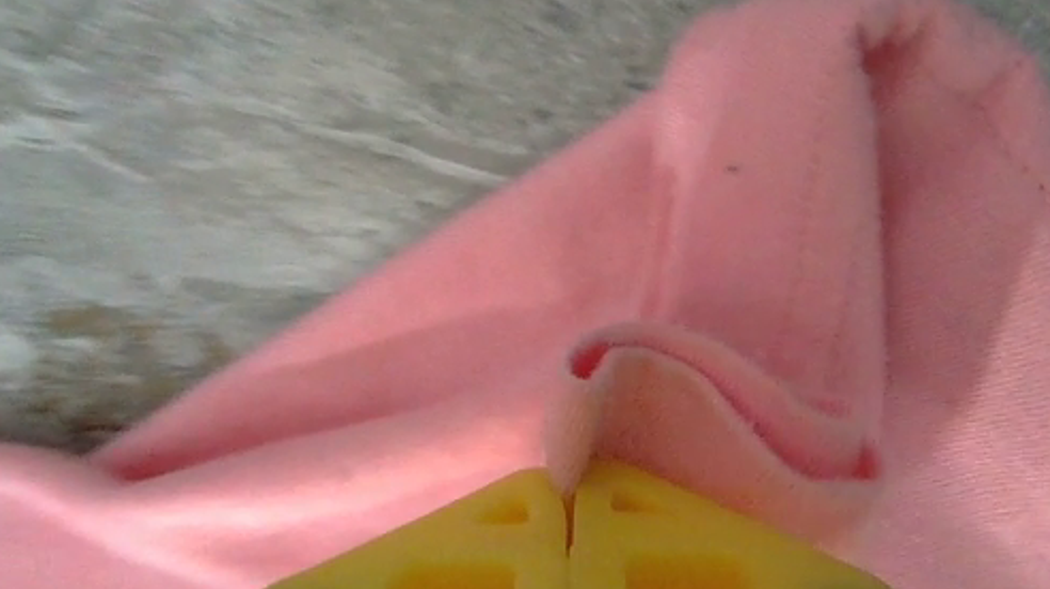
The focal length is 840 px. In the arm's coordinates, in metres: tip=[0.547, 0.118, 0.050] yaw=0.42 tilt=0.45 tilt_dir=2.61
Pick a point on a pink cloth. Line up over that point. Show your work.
Pink cloth: pixel (839, 287)
Going straight down, the gripper lands at: (620, 424)
Error right in the image ≈ 0.029 m
Error up in the image ≈ 0.023 m
Image right, in the arm's axes = (cos(yaw), sin(yaw)) = (cos(0.42), sin(0.42)) = (0.913, 0.408)
Image up, in the arm's axes = (-sin(yaw), cos(yaw)) = (-0.408, 0.913)
Move = error right × image right + error up × image up = 0.029 × (0.913, 0.408) + 0.023 × (-0.408, 0.913) = (0.017, 0.033) m
Target = tip + move = (0.547, 0.118) + (0.017, 0.033) = (0.564, 0.151) m
Length of the move = √(0.017² + 0.033²) = 0.037 m
Lined up before moving (within 0.02 m)? 0.037 ≥ 0.02, so no
